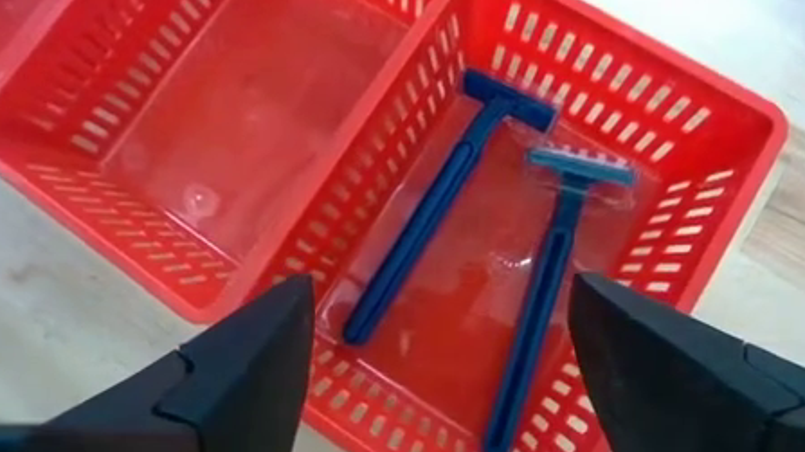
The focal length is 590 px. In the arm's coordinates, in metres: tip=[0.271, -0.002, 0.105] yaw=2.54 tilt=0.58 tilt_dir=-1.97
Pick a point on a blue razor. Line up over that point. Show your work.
Blue razor: pixel (503, 101)
Spot straight below the gripper: (468, 321)
Offset right in the picture ≈ 0.017 m
Offset up in the picture ≈ 0.085 m
Picture right, in the arm's axes = (cos(yaw), sin(yaw)) = (cos(2.54), sin(2.54)) = (-0.824, 0.566)
Picture up, in the arm's axes = (-sin(yaw), cos(yaw)) = (-0.566, -0.824)
Move = offset right × picture right + offset up × picture up = 0.017 × (-0.824, 0.566) + 0.085 × (-0.566, -0.824) = (-0.062, -0.060) m
New position = tip + move = (0.271, -0.002) + (-0.062, -0.060) = (0.209, -0.062) m
Length of the move = √((-0.062)² + (-0.060)²) = 0.086 m
Lined up before the move (within 0.02 m)? 0.086 ≥ 0.02, so no
